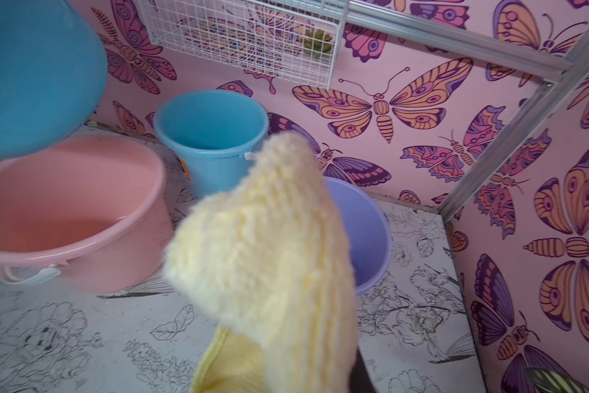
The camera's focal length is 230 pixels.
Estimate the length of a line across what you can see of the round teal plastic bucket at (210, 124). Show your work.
Actual size ≈ 19.8 cm
Edges: (179, 157), (261, 106)
Size in pixels = √((261 − 179)² + (157 − 106)²) = 97 px
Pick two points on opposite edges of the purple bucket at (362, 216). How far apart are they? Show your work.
Actual size ≈ 16.9 cm
Edges: (352, 185), (379, 282)
Size in pixels = √((379 − 352)² + (282 − 185)²) = 101 px
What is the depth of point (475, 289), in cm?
55.6
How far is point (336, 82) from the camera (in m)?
0.522
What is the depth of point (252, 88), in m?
0.558
